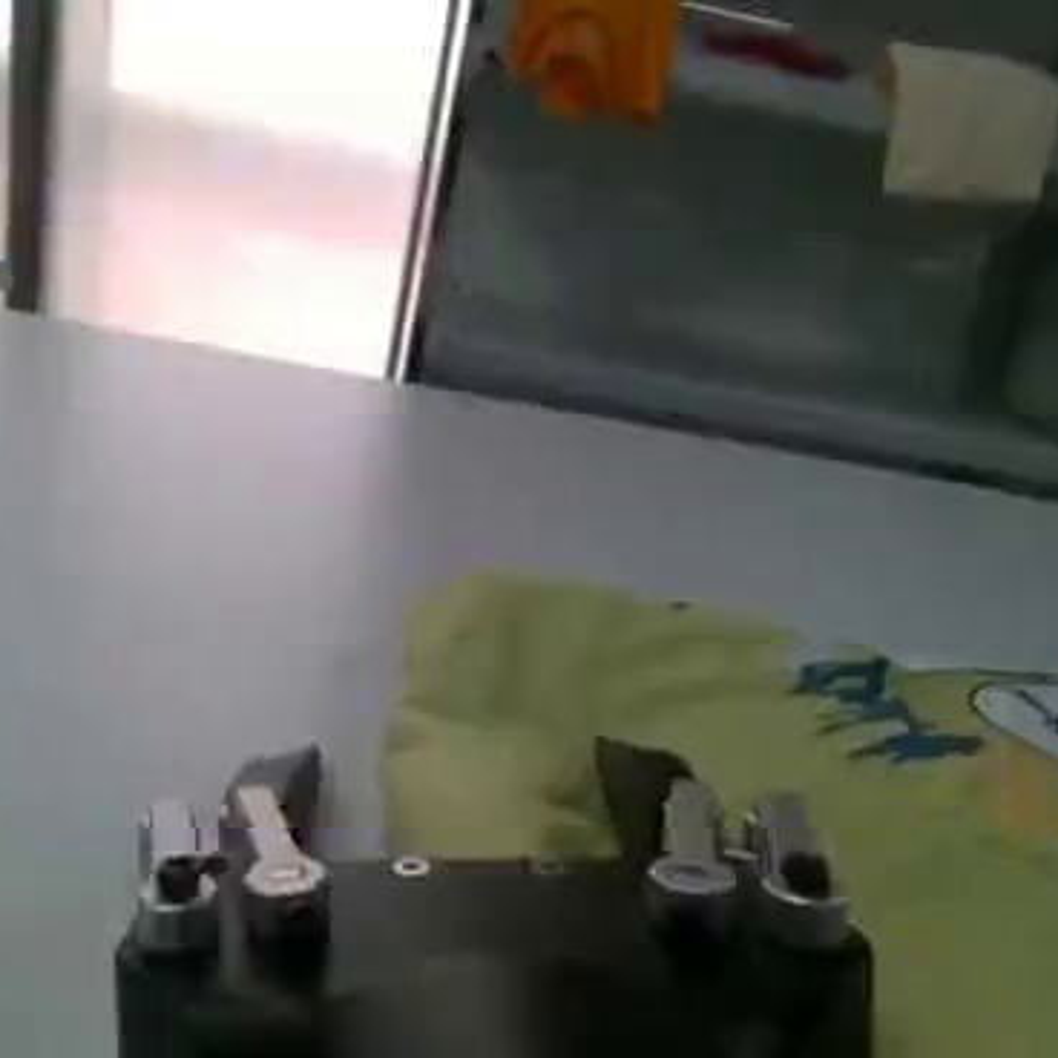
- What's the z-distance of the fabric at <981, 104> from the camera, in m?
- approx. 1.076 m
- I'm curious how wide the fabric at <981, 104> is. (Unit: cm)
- approx. 19.5 cm
